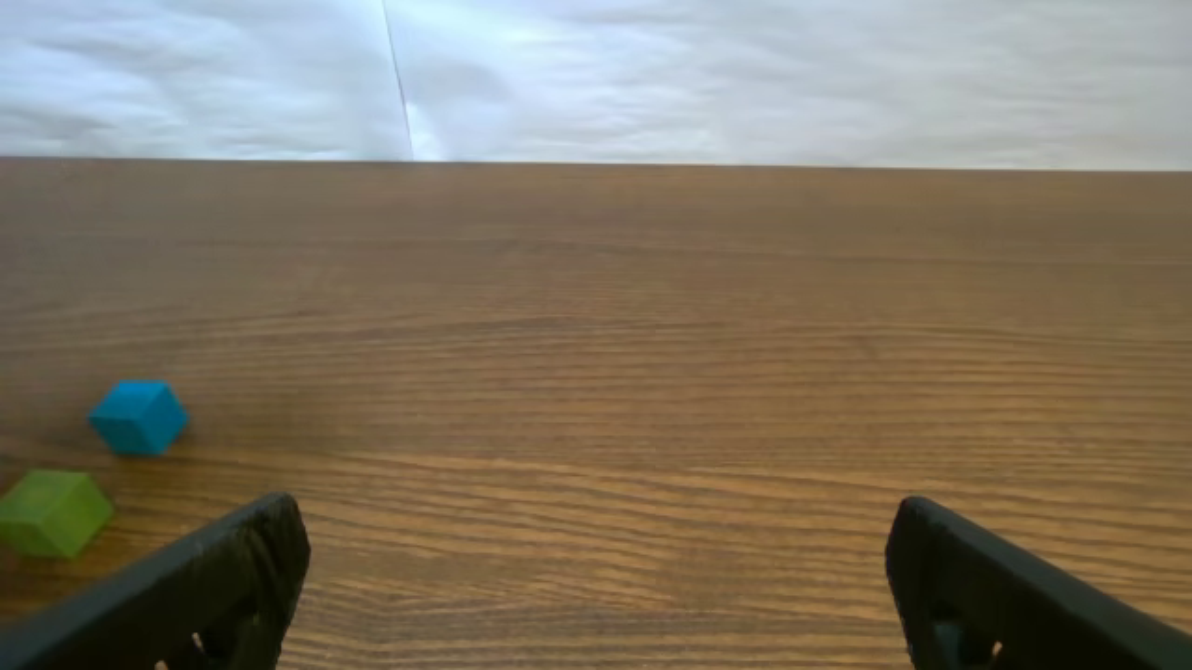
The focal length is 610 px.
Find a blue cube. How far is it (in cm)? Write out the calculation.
Pixel: (138, 417)
Edges: (111, 388), (168, 445)
Apparent size = sqrt((168 - 111)^2 + (445 - 388)^2) = 81 px
Physical size ≈ 4.1 cm
Depth = focal length * physical size / apparent size = 610 * 4.1 / 81 = 30.9 cm
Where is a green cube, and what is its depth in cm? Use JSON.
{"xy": [53, 512], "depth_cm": 25.0}
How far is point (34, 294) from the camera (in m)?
0.43
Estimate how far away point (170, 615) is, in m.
0.07
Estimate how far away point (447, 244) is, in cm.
48.1
